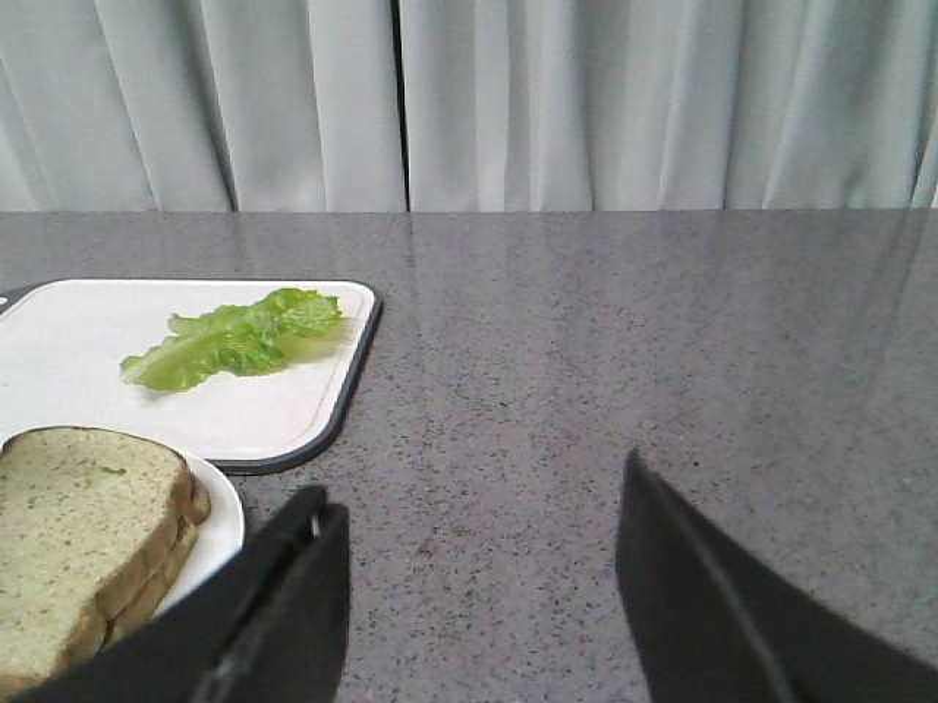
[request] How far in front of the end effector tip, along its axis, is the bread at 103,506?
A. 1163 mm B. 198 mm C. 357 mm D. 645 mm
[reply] B
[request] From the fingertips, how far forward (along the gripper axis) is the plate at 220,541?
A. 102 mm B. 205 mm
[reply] B
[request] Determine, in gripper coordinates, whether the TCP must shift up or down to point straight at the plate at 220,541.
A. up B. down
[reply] B
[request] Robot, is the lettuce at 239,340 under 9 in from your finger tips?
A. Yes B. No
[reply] B
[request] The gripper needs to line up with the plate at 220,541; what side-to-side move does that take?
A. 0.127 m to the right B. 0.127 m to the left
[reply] B
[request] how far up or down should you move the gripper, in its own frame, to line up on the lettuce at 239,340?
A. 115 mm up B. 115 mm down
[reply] B
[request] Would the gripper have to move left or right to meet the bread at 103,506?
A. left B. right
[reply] A
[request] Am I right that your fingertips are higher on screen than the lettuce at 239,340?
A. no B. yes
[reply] A
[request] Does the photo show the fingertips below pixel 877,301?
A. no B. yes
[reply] B
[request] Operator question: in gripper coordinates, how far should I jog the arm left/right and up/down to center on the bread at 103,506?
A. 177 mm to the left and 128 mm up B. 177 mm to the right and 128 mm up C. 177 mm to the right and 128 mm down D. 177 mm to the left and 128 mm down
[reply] D
